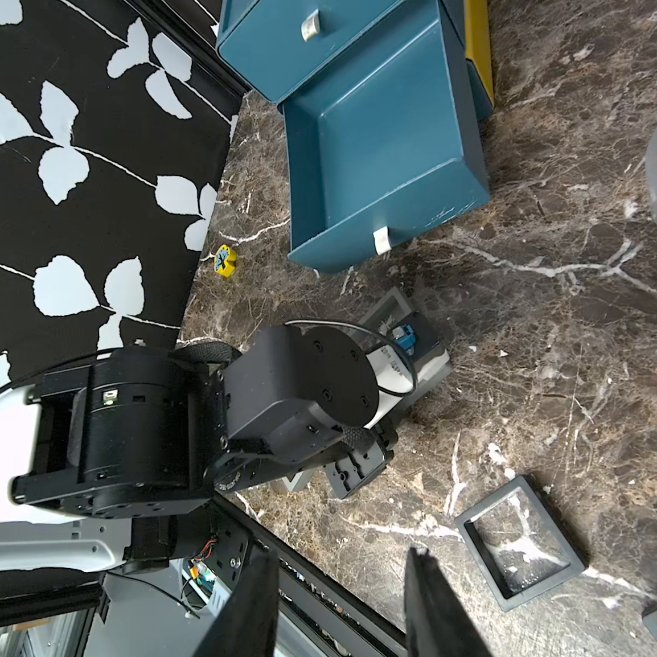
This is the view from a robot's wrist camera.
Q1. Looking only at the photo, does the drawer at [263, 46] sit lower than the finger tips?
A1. no

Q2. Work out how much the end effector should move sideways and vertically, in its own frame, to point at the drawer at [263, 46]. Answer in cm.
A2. 7.1 cm to the left; 16.5 cm up

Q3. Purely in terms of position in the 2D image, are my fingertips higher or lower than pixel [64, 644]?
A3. higher

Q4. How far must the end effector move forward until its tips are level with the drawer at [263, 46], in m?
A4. 0.369 m

